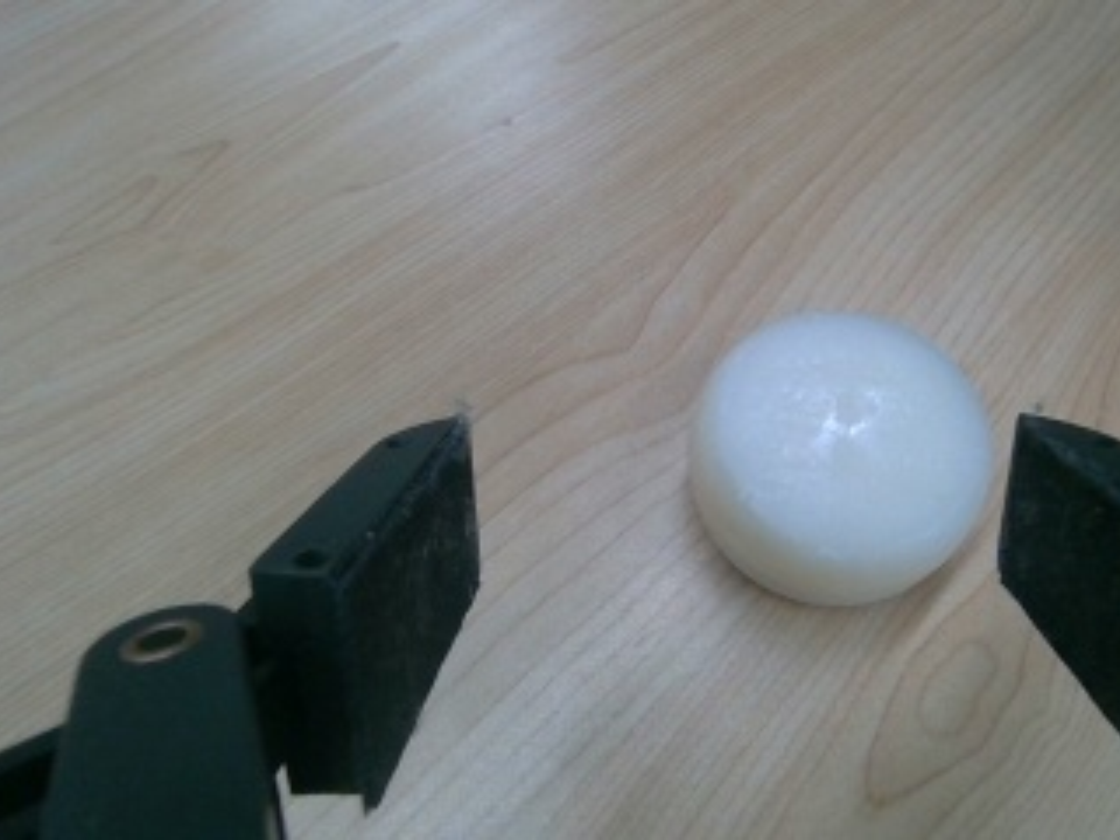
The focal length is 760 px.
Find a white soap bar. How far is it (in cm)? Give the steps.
Location: (838, 467)
Edges: (691, 460), (992, 460)
Apparent span = 992 - 691 = 301 px
True span ≈ 6.4 cm
Depth = focal length · true span / apparent span = 760 · 6.4 / 301 = 16.2 cm
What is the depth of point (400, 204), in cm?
24.1
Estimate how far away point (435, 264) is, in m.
0.229
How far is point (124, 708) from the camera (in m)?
0.056
